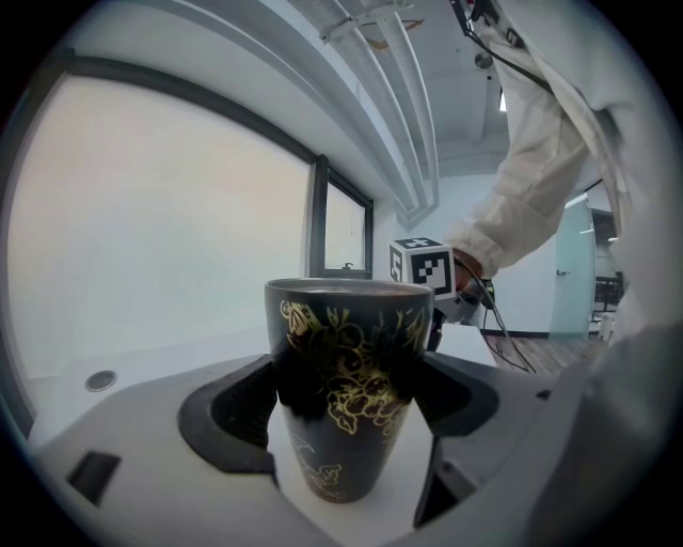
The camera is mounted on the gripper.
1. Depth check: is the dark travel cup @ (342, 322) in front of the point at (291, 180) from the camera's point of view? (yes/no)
Yes.
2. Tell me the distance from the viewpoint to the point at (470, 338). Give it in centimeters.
It's about 37.2 cm away.
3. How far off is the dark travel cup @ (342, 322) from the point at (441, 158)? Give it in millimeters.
Somewhere around 3420 mm.
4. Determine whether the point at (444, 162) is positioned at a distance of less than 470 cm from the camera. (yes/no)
Yes.
